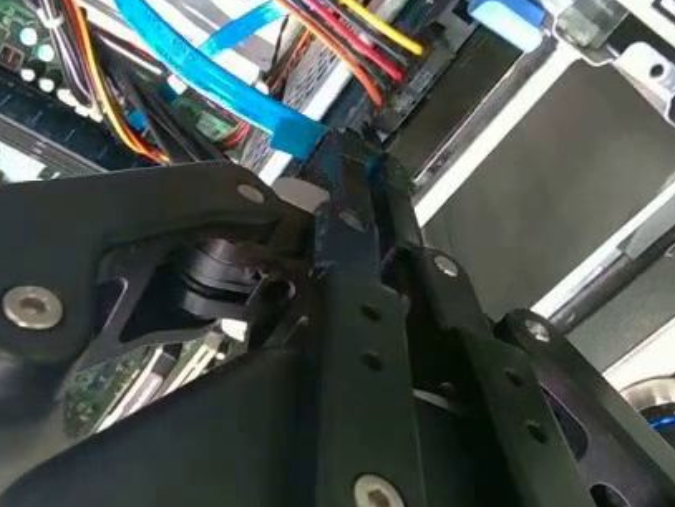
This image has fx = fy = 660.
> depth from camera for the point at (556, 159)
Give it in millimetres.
Roughly 235 millimetres from the viewpoint.
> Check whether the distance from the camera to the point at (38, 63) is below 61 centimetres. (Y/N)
Y
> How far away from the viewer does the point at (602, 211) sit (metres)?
It's roughly 0.182 metres from the lens.
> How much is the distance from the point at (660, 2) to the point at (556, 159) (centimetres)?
Around 10.7 centimetres.
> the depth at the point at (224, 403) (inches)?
3.0 inches.
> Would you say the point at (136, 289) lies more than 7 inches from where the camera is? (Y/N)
N
